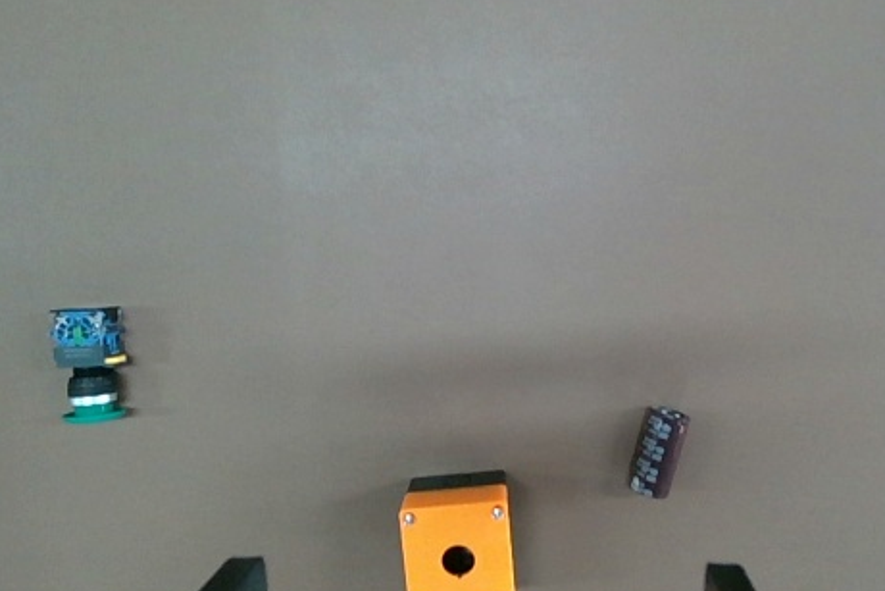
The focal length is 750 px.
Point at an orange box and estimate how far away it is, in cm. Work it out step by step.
Location: (453, 514)
Opposite edges: (403, 549), (510, 540)
Span in pixels = √((510 - 403)² + (549 - 540)²) = 107 px
Actual span ≈ 7.1 cm
Distance from the camera = focal length · actual span / span in pixels = 750 · 7.1 / 107 = 49.8 cm
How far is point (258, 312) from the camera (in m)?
0.52
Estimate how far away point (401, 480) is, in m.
0.55
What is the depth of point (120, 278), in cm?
51.4
